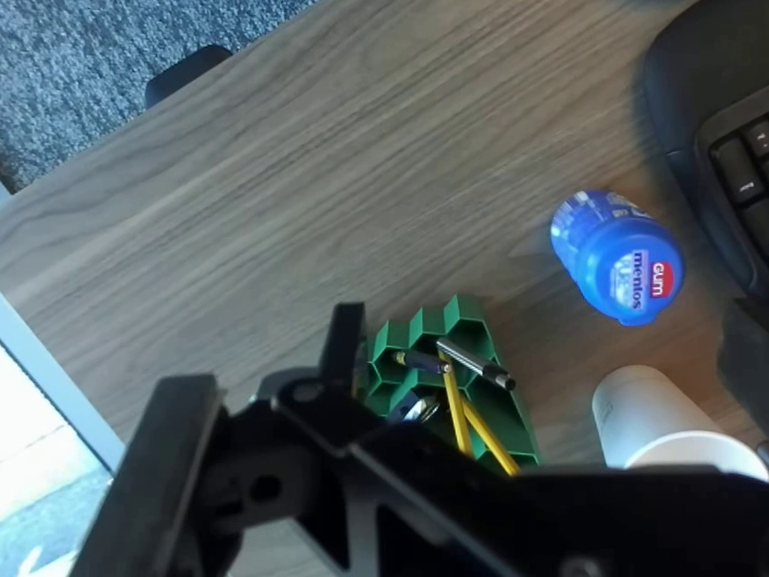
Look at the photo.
The span of the bottle from edge to edge is 5.4 cm.
The distance between the lens and the bottle is 33.7 cm.
